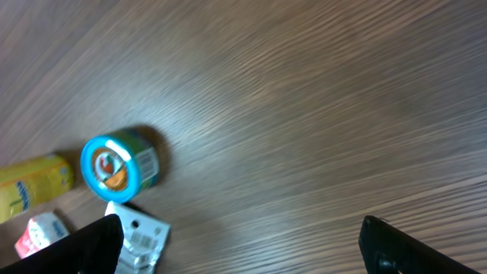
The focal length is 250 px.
[request] Left or right of the gripper: the yellow bottle?
(A) right (B) left
[reply] B
[request] Which direction, left or right, aligns the end effector with the teal-lidded can?
(A) right (B) left
[reply] B
[request] How far must I push the gripper forward so the fingertips line up with the yellow bottle?
(A) 16 cm (B) 8 cm (C) 57 cm (D) 30 cm
[reply] A
